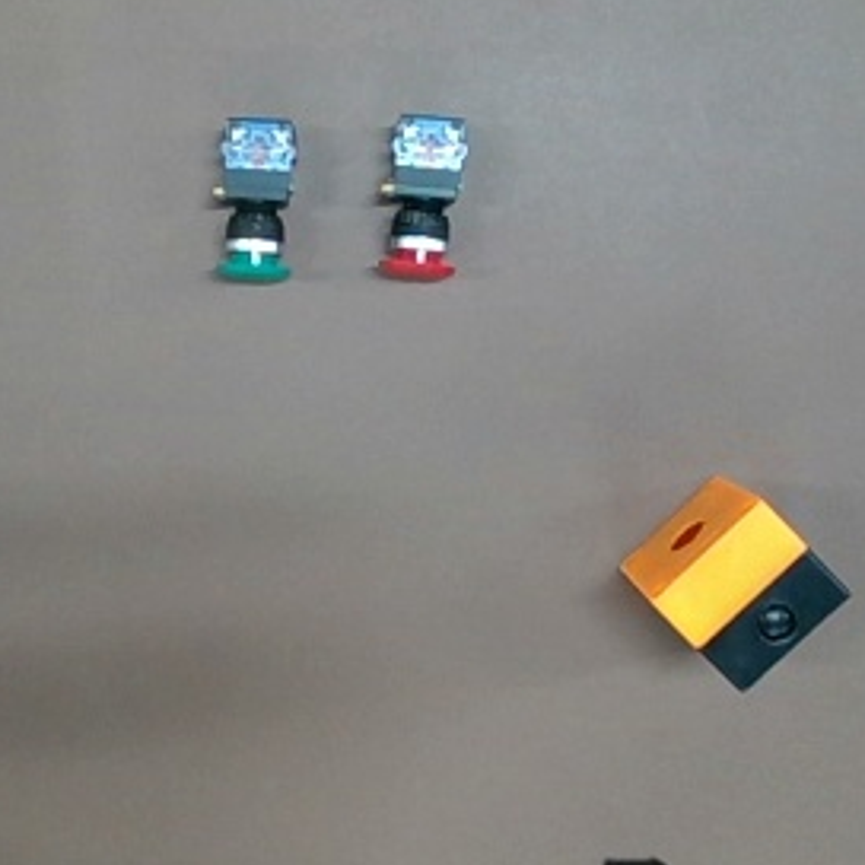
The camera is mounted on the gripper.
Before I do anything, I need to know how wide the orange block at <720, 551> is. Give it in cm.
That'd be about 7.0 centimeters.
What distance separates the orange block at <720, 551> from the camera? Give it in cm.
The camera is 57.9 centimeters from the orange block at <720, 551>.
